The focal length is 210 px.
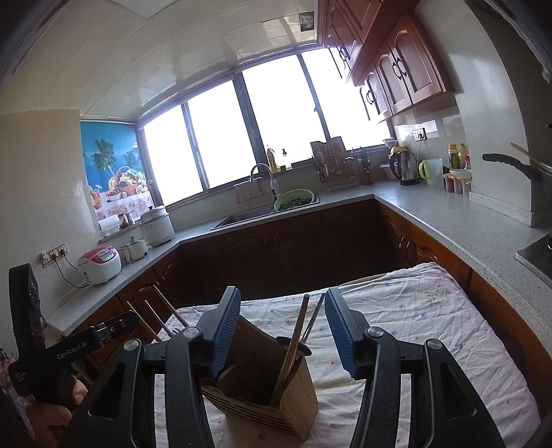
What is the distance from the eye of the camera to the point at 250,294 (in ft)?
5.206

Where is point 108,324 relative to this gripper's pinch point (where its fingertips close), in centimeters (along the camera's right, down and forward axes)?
(-16.3, 4.6, 0.9)

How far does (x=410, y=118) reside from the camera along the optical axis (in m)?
1.235

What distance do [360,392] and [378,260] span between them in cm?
121.9

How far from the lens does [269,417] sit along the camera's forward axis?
17.0cm

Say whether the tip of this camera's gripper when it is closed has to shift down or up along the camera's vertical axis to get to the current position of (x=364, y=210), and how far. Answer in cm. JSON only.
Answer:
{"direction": "up", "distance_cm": 19.8}

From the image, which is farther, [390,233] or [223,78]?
[223,78]

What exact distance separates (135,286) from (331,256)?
1.259m

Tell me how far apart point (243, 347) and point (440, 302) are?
0.391m

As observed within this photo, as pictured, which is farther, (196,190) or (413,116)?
(196,190)

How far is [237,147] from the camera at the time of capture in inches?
78.08

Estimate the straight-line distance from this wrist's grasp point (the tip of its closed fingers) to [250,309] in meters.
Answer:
0.437

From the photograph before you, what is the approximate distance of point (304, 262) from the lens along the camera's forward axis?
1.429 meters

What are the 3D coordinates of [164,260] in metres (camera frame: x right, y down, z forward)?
(-0.810, 0.165, 1.321)

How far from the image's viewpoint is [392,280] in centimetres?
46.4

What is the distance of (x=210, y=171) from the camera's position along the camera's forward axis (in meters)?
2.102

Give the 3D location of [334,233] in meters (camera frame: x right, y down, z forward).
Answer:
(0.344, -0.018, 1.328)

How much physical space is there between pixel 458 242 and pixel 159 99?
9.011ft

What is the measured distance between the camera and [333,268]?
4.627 feet

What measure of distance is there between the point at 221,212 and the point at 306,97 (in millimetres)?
1408

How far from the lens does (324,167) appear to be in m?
1.567

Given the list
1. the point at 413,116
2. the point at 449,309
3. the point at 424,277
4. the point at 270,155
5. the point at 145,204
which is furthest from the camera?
the point at 145,204

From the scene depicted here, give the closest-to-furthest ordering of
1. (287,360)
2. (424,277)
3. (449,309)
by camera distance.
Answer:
(287,360) < (449,309) < (424,277)

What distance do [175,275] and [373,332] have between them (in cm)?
157.1

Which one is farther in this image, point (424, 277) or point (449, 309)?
point (424, 277)

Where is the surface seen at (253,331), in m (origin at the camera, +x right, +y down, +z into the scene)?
(-0.030, 0.103, 0.214)

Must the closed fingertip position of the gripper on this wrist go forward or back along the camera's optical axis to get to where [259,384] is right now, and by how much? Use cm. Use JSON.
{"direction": "forward", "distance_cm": 7.7}
